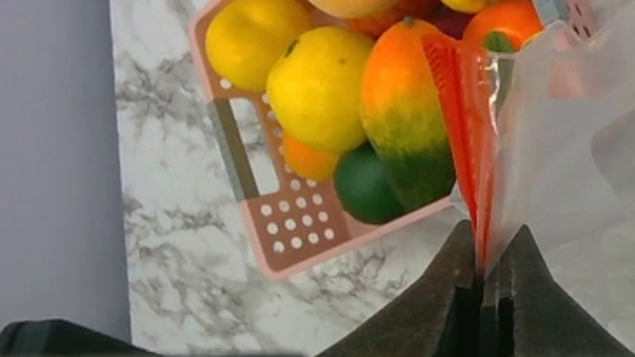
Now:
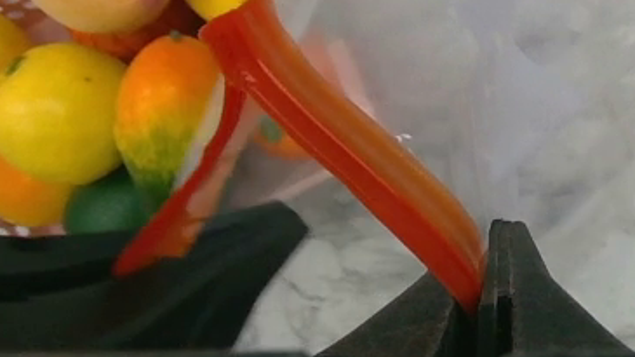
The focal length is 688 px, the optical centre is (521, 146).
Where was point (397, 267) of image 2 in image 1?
[621, 250]
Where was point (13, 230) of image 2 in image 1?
[304, 183]
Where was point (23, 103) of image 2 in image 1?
[294, 83]
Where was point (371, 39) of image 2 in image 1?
[602, 13]
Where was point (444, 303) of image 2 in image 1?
on the gripper
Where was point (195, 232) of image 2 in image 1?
moved
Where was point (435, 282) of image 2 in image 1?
on the gripper
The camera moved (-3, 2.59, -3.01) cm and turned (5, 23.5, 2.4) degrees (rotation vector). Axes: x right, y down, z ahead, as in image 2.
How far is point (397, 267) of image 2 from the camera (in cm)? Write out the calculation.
In image 1: (621, 250)
Lens distortion: small
Corrected for the turn = (621, 250) rotated by (-5, -23.5, -2.4) degrees = (339, 318)
Shift in x = 339 - 397 = -58 px
Pixels from centre = 339 - 521 = -182 px
Depth = (focal length * move right - pixels from centre * move ahead) / shift = (688 * (-3) - (-182) * (-3.01)) / (-58) = (-2064 - 547.82) / (-58) = -2611.82 / (-58) = 45.0 cm
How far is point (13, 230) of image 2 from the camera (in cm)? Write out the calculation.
In image 1: (304, 183)
Lens distortion: too large to triangulate
Depth ≈ 45.5 cm
